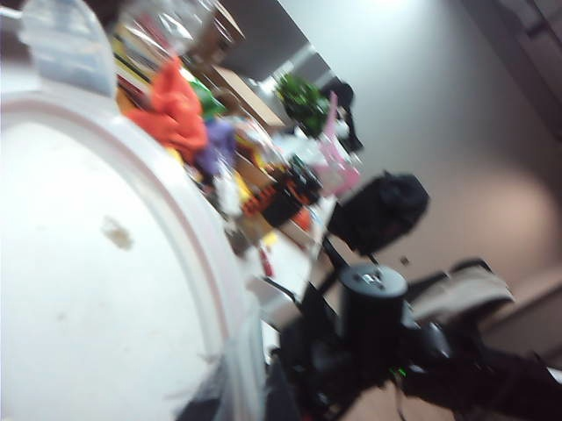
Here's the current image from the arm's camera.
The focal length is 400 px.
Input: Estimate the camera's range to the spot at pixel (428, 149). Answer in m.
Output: 4.26 m
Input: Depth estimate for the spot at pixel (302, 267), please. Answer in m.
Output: 1.05 m
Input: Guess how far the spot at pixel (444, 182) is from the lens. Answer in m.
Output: 4.37 m
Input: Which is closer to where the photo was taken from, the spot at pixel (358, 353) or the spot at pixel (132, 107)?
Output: The spot at pixel (358, 353)
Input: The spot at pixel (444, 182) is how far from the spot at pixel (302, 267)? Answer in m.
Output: 3.75 m
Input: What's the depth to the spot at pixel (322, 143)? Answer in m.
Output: 1.45 m
